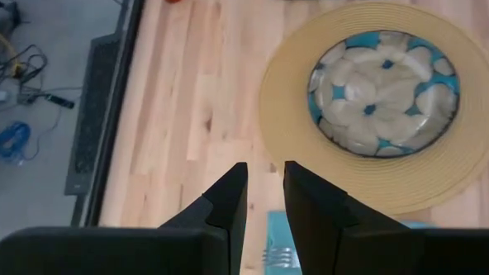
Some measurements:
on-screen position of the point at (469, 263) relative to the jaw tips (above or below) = below
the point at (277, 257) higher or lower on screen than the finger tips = lower
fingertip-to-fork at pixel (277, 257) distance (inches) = 13.7
